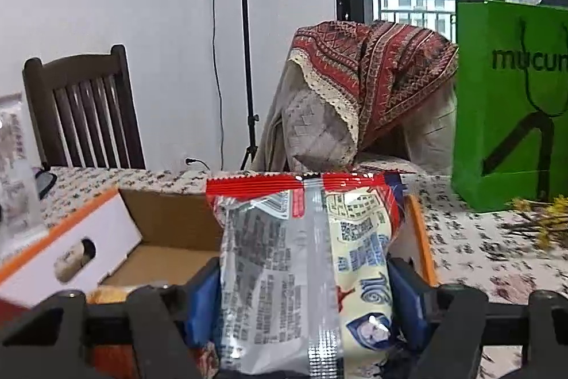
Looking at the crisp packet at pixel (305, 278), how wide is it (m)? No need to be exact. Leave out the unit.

0.05

